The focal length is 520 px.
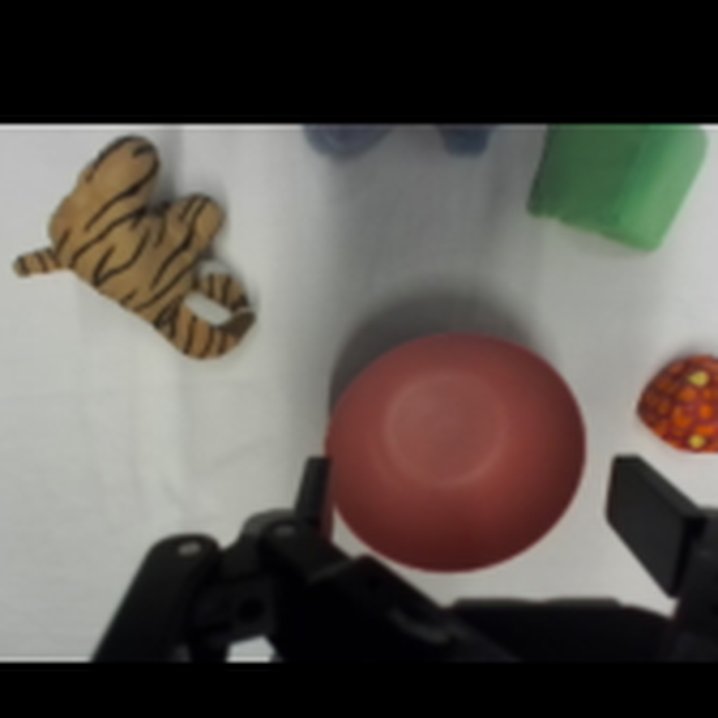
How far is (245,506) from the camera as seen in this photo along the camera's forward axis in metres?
0.417

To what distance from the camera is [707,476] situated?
400mm

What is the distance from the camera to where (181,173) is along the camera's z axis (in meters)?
0.366

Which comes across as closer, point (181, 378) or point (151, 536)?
point (181, 378)

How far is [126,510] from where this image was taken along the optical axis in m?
0.421

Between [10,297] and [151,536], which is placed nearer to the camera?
[10,297]

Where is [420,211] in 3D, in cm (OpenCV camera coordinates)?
(4.3, -10.2, 36.6)

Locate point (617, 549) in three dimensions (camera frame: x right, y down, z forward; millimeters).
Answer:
(218, 161, 415)

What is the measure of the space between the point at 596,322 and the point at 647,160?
11.4cm

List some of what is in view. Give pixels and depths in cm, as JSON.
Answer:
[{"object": "ball", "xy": [694, 403], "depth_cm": 33.8}, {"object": "bowl", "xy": [455, 450], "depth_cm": 39.8}]

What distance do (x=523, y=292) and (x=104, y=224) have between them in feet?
0.892

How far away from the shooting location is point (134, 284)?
31.7 cm

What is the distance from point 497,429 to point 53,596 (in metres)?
0.401

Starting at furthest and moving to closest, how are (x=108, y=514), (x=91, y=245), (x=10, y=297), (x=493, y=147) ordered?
(x=108, y=514) → (x=10, y=297) → (x=493, y=147) → (x=91, y=245)

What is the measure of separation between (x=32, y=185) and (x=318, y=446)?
267 millimetres

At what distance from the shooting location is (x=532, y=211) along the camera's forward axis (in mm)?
357

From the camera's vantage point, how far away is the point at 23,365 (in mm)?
398

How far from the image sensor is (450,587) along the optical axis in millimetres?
428
